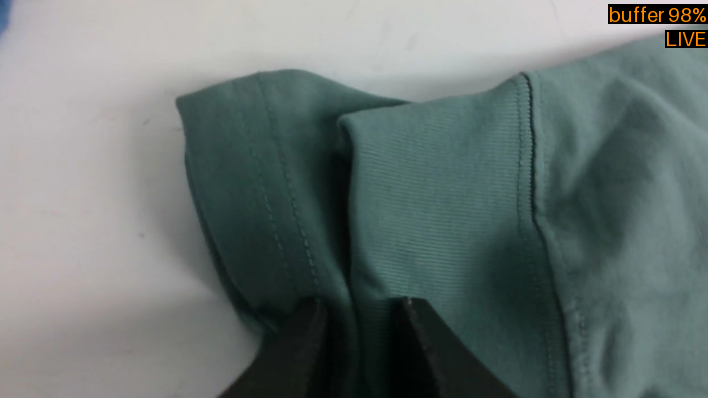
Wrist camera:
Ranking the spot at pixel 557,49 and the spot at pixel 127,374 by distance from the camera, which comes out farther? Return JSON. {"answer": "spot at pixel 557,49"}
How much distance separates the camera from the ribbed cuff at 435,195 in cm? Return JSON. {"answer_cm": 12.2}
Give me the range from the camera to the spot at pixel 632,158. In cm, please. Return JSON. {"answer_cm": 13.1}
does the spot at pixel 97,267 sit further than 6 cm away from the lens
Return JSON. {"answer": true}
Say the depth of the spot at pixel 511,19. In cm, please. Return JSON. {"answer_cm": 16.1}
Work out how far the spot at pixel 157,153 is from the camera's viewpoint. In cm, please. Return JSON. {"answer_cm": 12.6}
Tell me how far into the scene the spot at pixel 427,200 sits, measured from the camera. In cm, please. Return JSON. {"answer_cm": 12.1}
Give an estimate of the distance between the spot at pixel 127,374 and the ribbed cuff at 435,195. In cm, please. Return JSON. {"answer_cm": 7.9}
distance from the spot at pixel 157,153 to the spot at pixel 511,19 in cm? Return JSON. {"answer_cm": 11.2}
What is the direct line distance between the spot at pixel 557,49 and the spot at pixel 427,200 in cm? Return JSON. {"answer_cm": 7.4}
